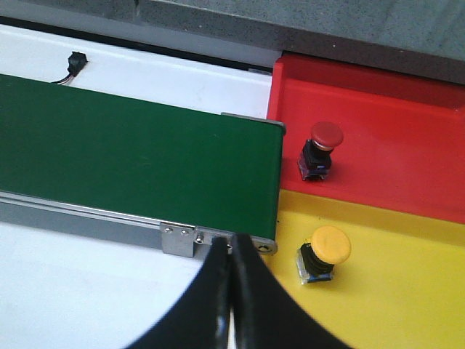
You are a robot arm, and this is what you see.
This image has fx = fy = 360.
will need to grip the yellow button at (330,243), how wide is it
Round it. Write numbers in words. Four centimetres.
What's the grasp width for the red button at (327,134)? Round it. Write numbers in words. Four centimetres.
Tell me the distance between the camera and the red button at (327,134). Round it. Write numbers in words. Forty-one centimetres.
